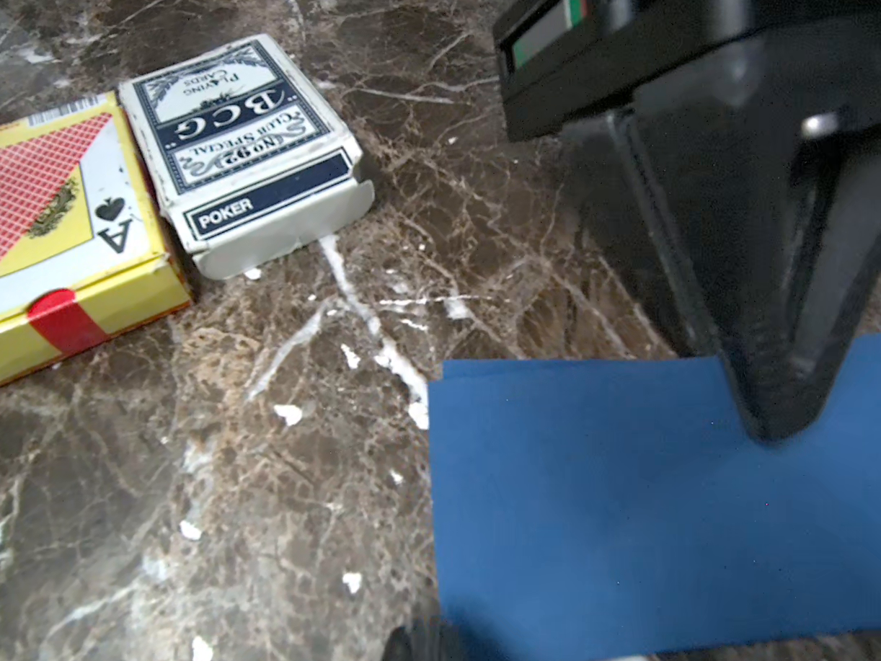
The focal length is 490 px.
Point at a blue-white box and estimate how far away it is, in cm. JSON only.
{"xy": [241, 148], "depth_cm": 16.6}
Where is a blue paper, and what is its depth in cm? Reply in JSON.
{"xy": [704, 521], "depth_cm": 10.8}
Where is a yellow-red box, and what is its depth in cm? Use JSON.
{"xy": [31, 237], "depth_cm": 15.0}
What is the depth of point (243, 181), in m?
0.158
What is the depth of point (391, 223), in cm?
17.1
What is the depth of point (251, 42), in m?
0.206
